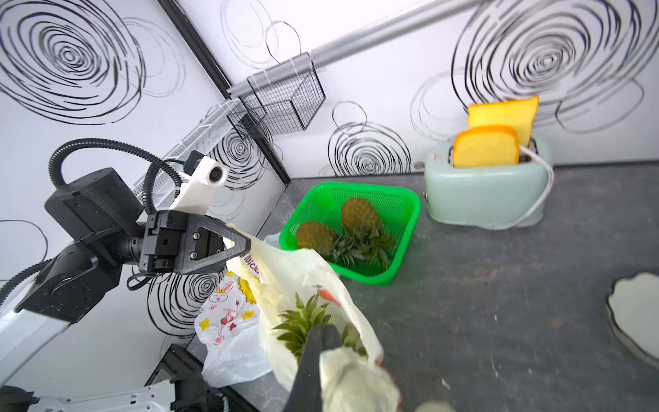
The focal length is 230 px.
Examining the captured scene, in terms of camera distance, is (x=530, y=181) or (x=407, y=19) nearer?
(x=530, y=181)

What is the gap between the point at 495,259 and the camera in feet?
1.649

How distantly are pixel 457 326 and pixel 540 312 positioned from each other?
0.465ft

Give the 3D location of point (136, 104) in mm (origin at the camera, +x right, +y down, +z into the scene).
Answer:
(-527, -263, 648)

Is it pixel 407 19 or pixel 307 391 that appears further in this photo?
pixel 407 19

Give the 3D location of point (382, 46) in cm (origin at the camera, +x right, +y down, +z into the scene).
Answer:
(15.1, -37.4, 58.1)

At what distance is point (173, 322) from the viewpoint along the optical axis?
2.438ft

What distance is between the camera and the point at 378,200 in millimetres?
680

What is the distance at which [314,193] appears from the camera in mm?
788

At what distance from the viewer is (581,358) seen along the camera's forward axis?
363 mm

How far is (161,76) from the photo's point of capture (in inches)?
27.45

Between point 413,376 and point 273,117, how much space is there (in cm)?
81.3

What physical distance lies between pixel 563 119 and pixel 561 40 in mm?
170

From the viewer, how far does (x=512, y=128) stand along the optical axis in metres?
0.412

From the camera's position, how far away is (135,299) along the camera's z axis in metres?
0.661

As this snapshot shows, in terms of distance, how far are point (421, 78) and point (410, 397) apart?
66.8 cm

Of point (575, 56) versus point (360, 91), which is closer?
point (575, 56)
